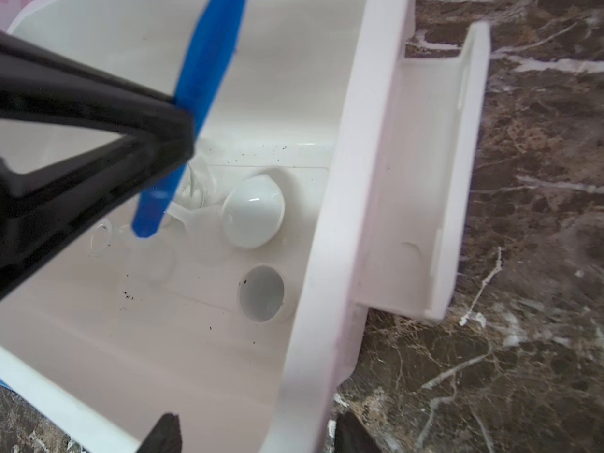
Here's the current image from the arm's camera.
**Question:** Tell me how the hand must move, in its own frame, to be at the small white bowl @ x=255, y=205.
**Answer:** Right: 5 millimetres, down: 22 millimetres, forward: 238 millimetres

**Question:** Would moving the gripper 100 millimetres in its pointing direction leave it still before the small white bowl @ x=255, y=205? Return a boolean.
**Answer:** True

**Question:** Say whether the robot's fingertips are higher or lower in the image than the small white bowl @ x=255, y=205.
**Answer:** Lower

